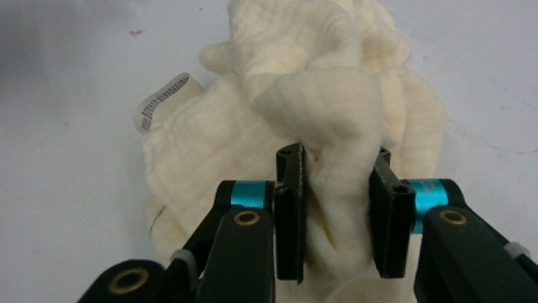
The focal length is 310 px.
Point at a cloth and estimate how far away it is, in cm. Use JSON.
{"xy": [316, 86], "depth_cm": 9.6}
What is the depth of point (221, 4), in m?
0.241
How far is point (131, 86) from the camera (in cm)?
21.1
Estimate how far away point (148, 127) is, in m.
0.148
